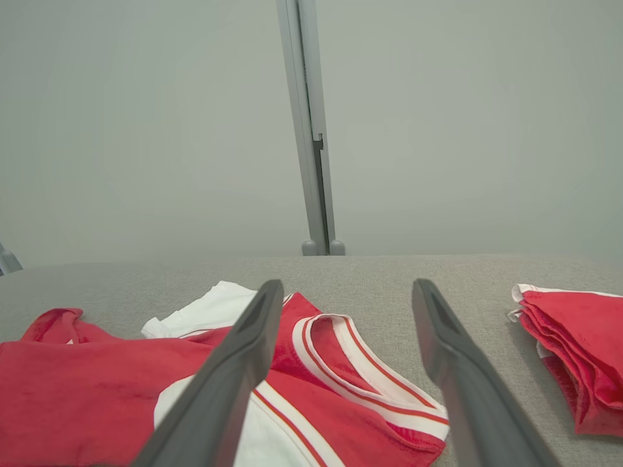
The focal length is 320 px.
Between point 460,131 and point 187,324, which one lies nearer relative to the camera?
point 187,324

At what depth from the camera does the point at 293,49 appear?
2.217 ft

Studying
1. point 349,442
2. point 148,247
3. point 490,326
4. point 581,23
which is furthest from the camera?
point 148,247

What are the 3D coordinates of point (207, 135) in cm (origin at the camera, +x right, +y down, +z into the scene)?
(-23.9, -22.3, 77.9)

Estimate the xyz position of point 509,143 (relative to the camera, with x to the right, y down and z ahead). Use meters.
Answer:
(0.418, -0.193, 0.653)

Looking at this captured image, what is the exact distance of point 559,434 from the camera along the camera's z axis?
0.663 feet

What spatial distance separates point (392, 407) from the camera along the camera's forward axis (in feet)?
0.709

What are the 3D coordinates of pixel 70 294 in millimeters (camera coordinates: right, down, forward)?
(-347, 88, 480)

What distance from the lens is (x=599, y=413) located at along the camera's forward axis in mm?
183

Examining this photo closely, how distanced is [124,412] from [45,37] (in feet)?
2.864

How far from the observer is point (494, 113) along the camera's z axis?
63.8cm

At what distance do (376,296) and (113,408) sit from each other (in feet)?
0.888

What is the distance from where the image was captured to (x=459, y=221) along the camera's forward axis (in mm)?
745

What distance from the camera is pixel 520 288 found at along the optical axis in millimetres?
298

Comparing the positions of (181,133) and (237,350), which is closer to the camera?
(237,350)

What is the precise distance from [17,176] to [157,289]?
771 mm

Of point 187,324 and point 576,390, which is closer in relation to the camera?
point 576,390

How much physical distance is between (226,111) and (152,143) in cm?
20.7

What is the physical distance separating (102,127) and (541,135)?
989mm

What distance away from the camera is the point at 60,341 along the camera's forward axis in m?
0.357

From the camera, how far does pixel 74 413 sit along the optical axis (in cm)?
24.4

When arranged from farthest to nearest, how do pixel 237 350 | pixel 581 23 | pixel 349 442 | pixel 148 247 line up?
pixel 148 247 > pixel 581 23 > pixel 349 442 > pixel 237 350

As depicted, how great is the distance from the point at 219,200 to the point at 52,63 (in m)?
0.458
